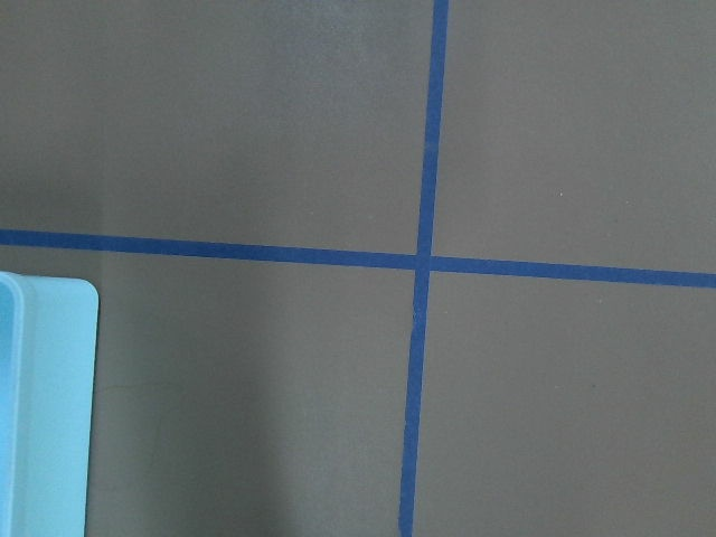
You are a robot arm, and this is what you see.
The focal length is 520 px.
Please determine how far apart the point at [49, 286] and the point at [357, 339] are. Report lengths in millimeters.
Straight line: 189 mm.
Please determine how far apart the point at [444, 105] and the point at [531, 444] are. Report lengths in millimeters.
Straight line: 248 mm.
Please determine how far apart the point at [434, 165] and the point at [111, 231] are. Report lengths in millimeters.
Straight line: 225 mm.
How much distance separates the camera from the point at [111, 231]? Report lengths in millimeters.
Depth: 347 mm.
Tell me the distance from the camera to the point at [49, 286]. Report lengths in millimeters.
Close to 276 mm.
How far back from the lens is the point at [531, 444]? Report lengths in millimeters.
Estimated at 368 mm.
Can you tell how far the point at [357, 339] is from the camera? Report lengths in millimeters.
Depth: 359 mm.
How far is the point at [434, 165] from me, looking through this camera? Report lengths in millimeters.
Close to 361 mm.
